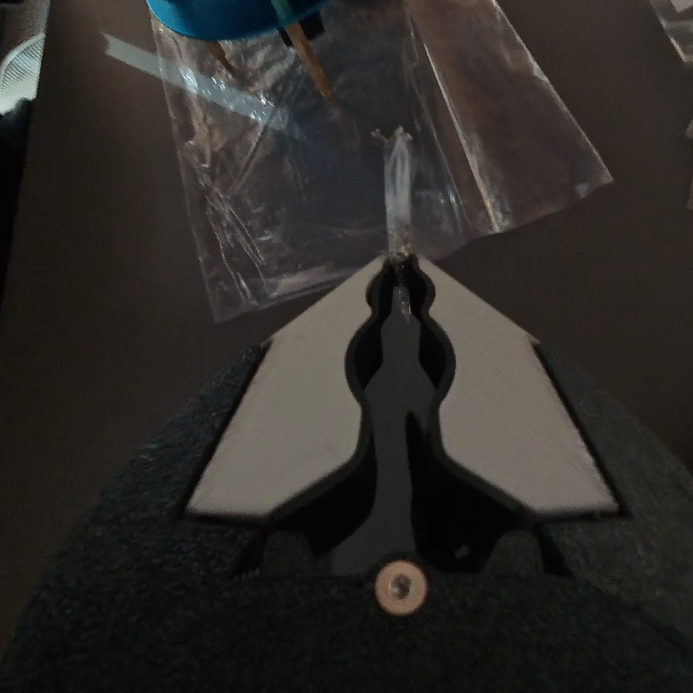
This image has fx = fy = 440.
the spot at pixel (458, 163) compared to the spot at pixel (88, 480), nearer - The spot at pixel (458, 163)
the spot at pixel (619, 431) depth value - 71 mm
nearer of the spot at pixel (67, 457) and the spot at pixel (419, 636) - The spot at pixel (419, 636)
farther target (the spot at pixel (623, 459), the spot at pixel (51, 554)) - The spot at pixel (51, 554)
